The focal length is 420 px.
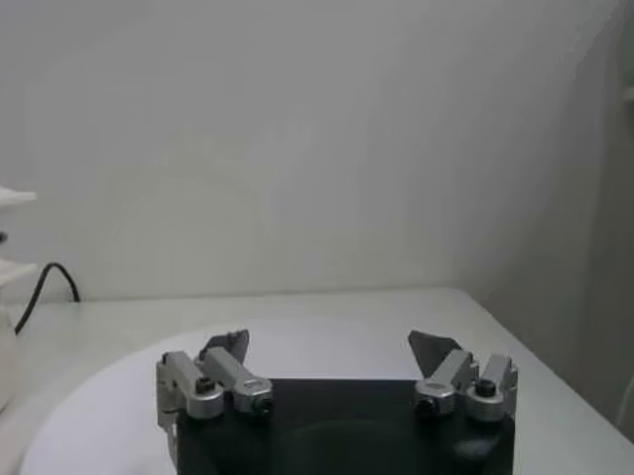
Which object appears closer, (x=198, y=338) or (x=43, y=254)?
(x=198, y=338)

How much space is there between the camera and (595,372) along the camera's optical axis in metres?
0.710

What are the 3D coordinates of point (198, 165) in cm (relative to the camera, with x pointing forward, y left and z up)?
(62.2, 17.6, 10.6)

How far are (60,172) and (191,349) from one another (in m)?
0.385

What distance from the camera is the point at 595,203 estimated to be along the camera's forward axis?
65.4 cm

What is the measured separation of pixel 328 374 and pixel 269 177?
0.324 m

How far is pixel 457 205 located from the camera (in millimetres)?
648

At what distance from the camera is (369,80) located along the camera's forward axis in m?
0.608

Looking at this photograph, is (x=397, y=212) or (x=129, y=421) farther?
(x=397, y=212)

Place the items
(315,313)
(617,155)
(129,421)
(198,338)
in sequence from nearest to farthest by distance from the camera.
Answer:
(129,421), (198,338), (315,313), (617,155)

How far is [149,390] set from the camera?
1.201ft

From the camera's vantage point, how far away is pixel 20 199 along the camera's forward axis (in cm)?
32.9

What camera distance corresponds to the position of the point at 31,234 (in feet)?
2.091

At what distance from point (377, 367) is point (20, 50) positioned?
0.645m

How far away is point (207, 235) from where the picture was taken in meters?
0.643

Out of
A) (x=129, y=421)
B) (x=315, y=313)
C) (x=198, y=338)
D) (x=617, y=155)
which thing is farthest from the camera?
(x=617, y=155)

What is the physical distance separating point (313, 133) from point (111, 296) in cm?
40.2

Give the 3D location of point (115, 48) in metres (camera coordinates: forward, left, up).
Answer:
(0.588, 0.284, 0.266)

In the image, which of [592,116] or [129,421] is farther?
[592,116]

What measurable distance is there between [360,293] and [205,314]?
23.2 cm

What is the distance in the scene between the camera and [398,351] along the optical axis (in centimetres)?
42.9

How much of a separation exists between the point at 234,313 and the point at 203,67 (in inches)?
13.71

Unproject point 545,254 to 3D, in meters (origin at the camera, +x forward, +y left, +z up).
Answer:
(0.668, -0.360, -0.028)
